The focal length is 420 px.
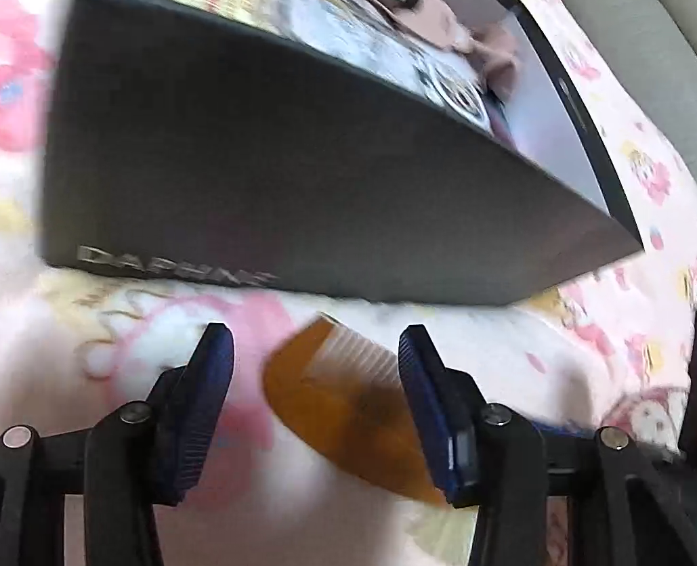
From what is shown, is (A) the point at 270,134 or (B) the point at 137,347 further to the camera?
(B) the point at 137,347

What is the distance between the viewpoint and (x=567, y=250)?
189 mm

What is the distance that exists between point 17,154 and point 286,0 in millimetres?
133

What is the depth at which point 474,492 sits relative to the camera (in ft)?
0.230

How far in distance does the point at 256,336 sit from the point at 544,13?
2.398 ft

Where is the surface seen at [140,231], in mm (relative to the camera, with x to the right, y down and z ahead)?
(-58, -13, 105)

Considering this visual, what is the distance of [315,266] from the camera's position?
5.81 inches

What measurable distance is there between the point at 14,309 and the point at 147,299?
4.3 centimetres

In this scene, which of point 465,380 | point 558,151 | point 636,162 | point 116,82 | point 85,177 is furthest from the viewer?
point 636,162

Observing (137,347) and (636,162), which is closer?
(137,347)

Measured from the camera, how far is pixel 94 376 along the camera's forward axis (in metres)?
0.101

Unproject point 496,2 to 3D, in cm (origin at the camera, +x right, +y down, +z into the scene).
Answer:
(13.4, -23.3, 28.0)

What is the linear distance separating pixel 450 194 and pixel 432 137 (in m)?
0.030

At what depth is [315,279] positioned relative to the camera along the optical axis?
0.160m

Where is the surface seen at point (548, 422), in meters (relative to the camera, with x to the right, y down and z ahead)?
(0.117, 0.084, 0.214)

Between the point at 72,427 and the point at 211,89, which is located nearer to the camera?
the point at 211,89

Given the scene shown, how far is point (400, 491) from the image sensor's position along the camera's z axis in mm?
146

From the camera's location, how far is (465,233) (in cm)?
14.4

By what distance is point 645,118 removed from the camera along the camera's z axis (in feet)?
1.731

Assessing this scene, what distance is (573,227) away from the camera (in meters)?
0.162

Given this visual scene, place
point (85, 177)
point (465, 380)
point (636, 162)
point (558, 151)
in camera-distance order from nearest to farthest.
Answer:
1. point (85, 177)
2. point (465, 380)
3. point (558, 151)
4. point (636, 162)

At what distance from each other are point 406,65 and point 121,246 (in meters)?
0.167

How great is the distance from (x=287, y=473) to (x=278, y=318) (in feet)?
0.188
